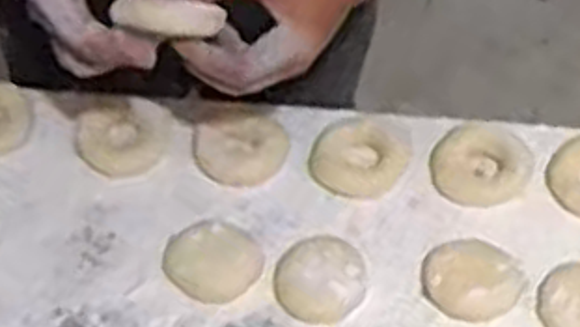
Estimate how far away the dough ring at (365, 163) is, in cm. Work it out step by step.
Edge pixels: (308, 158), (410, 158)
Real size ≈ 7.7 cm
Apparent size = 410 - 308 = 102 px
Focal length ≈ 1150 px
Depth = focal length × real size / apparent size = 1150 × 7.7 / 102 = 86.8 cm
